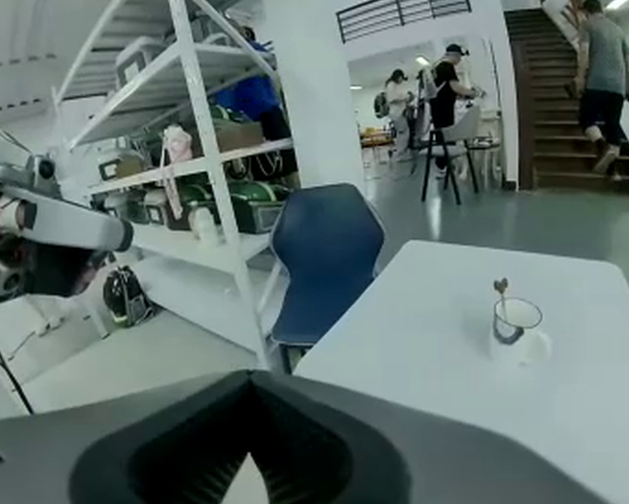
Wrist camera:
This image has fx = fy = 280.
Camera-to-cup seen at [513, 322] range in inches? Format: JSON
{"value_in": 16.8}
Quick one: depth of point [489, 250] in inches? Format: JSON
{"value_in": 31.2}
Distance from point [504, 128] to the cup seen at [513, 322] in inches? Format: JSON
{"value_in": 112.3}
Give the depth of point [240, 78] relative to the camera. (Unit: inches) Format: JSON
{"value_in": 54.7}
Estimate, in the real 3D scene, the distance from point [165, 67] to point [386, 207]. (Unit: inches) Format: JSON
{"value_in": 89.6}
Please give distance of point [489, 250] from point [109, 17]. (Unit: inches) Format: JSON
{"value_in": 73.3}
Distance of point [109, 17] from the lens in inches? Format: JSON
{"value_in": 34.0}
Find the depth of point [178, 21]. (Unit: inches) Format: JSON
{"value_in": 27.9}
